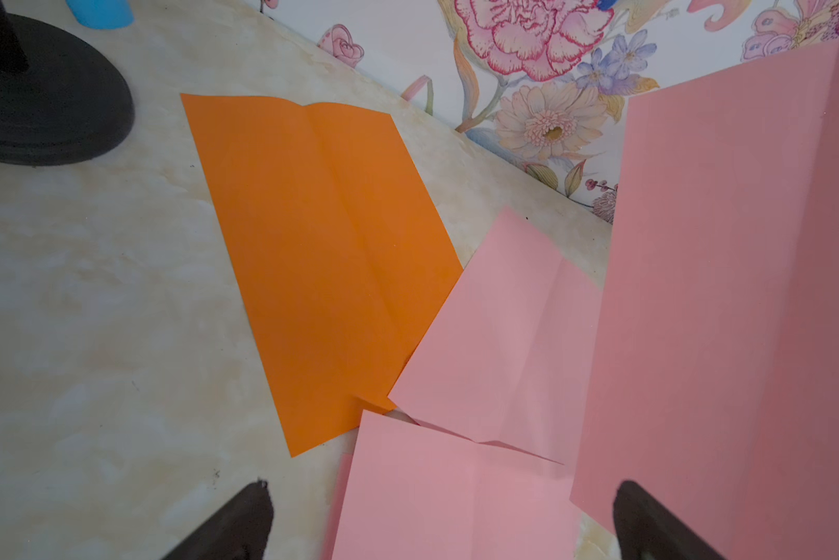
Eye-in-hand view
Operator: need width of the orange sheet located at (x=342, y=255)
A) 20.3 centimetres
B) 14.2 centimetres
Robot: A
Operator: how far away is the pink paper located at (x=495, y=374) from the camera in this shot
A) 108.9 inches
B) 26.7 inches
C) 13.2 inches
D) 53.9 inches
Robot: C
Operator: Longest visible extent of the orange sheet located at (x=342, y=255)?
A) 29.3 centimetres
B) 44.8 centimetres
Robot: A
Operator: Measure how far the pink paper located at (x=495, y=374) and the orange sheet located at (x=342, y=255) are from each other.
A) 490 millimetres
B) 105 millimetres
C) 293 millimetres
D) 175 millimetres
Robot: D
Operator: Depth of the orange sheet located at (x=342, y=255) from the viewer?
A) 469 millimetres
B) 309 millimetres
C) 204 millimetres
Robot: B
